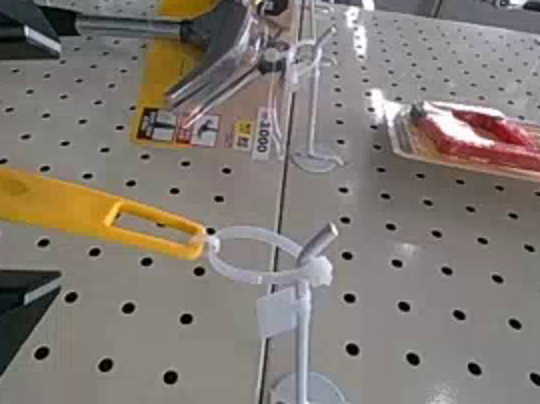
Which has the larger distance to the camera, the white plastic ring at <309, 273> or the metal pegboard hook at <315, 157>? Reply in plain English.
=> The metal pegboard hook, I'd say.
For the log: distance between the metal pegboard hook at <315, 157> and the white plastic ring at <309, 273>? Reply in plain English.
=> About 19.5 cm apart.
